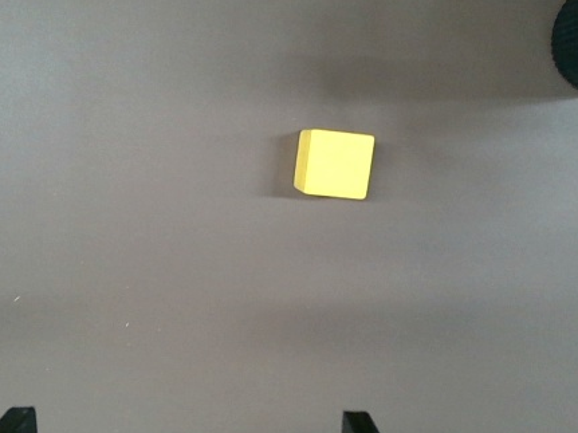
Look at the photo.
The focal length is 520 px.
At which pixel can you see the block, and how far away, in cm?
334,164, 39.8 cm
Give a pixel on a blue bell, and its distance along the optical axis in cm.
I'd need a view that shows the blue bell, and this one doesn't.
